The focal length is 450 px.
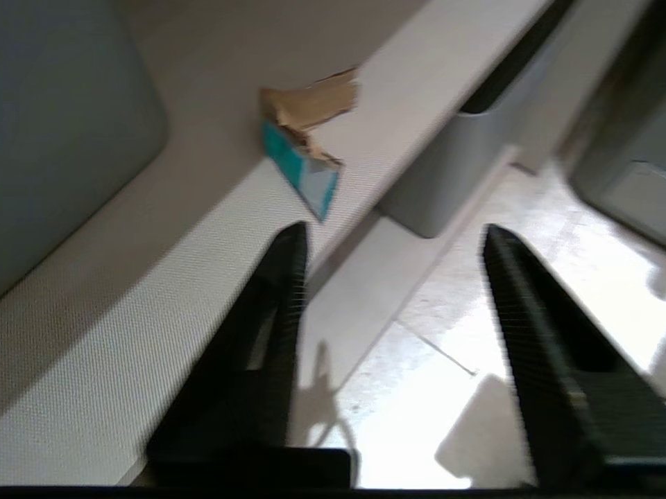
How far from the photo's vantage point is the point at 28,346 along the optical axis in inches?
9.71

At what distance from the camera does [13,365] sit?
243mm

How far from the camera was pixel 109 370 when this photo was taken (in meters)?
0.240

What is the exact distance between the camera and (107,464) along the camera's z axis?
0.716 feet

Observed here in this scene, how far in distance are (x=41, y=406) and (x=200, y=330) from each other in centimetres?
8.4

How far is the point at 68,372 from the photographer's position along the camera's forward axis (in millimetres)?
240

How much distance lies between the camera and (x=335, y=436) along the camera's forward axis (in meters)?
0.624

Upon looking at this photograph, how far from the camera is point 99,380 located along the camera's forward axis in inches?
9.37

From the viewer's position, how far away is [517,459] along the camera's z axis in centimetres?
58.8

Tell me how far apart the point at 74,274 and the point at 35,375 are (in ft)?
0.189

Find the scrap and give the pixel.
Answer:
(302, 139)

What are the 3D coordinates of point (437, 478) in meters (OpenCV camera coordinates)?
(0.139, 0.305, 0.587)

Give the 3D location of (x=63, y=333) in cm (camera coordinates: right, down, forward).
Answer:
(-14.5, 4.5, 24.9)

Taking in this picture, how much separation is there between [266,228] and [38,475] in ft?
0.542
